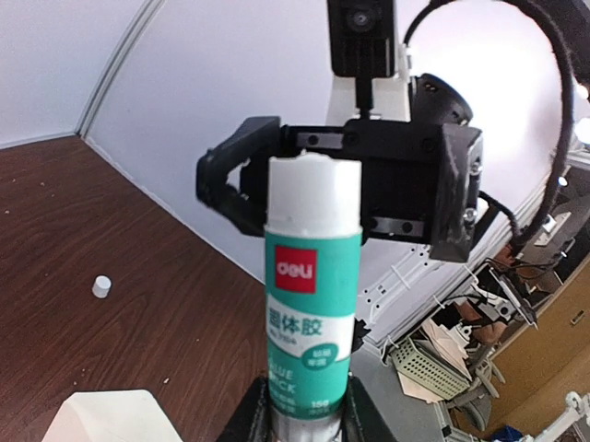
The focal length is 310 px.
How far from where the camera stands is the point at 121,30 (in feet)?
1.763

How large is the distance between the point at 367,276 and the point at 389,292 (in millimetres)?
232

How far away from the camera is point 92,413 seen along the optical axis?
244 millimetres

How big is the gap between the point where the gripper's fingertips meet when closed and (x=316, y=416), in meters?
0.020

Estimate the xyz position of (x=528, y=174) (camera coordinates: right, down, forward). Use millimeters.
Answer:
(560, -139, 626)

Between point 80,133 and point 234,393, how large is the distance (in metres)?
0.725

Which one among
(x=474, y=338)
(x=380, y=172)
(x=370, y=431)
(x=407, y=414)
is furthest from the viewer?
(x=474, y=338)

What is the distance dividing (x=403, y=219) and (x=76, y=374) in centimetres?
37.3

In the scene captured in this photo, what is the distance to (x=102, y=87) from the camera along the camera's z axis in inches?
23.87

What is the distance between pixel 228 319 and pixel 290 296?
0.505 meters

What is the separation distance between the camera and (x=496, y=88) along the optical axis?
56.9cm

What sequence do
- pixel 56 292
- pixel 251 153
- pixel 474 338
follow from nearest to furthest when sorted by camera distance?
pixel 251 153, pixel 56 292, pixel 474 338

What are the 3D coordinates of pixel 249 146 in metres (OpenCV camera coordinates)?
(-0.023, -0.036, 0.128)

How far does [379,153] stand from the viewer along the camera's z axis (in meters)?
0.154

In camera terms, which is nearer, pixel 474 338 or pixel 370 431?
pixel 370 431

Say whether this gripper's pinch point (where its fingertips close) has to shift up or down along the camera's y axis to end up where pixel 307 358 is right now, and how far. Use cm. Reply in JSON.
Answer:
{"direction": "up", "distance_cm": 2.3}

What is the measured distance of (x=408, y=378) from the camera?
2.494 feet

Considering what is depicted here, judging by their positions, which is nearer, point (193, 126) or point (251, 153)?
point (251, 153)

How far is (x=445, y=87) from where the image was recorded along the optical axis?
0.655 ft

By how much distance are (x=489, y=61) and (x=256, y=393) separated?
2.539 feet

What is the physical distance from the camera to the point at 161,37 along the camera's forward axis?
0.582m

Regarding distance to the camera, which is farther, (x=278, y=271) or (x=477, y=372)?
(x=477, y=372)

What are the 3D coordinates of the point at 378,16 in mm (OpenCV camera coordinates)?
(39, -111, 131)

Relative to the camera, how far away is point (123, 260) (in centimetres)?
45.9

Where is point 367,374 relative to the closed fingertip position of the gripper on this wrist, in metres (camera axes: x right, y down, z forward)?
(0.150, 0.287, 0.577)

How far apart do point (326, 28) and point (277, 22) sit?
0.353ft

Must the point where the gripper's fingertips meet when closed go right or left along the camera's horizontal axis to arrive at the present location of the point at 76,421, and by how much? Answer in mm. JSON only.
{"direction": "left", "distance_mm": 239}
